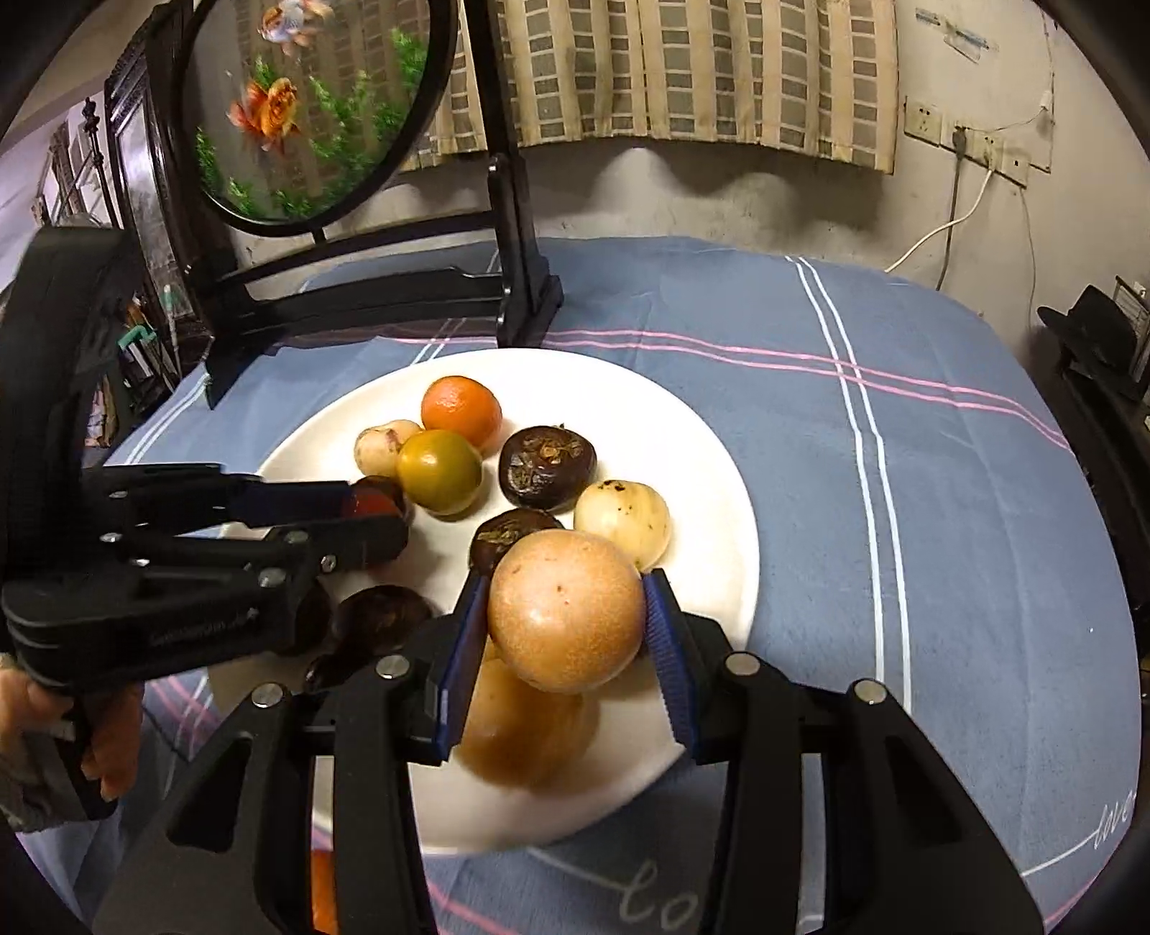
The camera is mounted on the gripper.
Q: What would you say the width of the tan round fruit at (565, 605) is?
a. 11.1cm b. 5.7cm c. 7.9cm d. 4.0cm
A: d
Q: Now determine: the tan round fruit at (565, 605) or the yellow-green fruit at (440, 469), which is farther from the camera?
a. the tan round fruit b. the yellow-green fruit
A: b
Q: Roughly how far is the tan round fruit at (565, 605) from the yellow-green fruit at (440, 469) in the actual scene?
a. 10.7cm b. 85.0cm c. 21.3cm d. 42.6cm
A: a
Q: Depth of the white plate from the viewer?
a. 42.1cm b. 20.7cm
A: b
